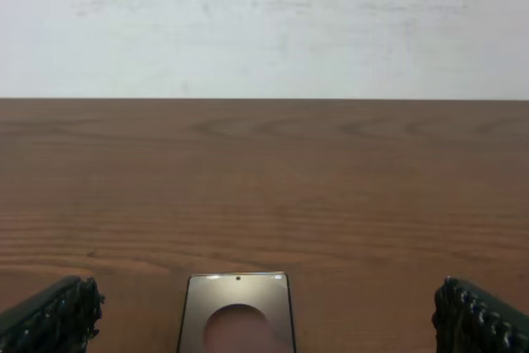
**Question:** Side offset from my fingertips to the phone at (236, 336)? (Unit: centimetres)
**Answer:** 2.1 cm to the left

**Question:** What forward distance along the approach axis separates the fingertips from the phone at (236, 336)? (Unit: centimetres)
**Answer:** Approximately 11.3 cm

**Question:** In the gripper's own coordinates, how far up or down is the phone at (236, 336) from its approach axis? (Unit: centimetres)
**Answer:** 14.9 cm down

